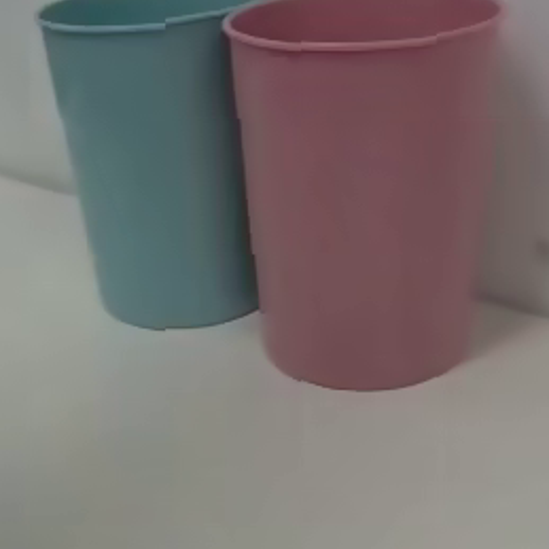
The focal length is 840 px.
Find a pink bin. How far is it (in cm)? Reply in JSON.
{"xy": [367, 151], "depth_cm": 45.8}
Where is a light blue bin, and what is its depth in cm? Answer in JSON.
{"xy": [145, 100], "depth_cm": 53.5}
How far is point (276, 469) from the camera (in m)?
0.496
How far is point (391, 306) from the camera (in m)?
0.515
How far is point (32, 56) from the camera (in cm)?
82.7
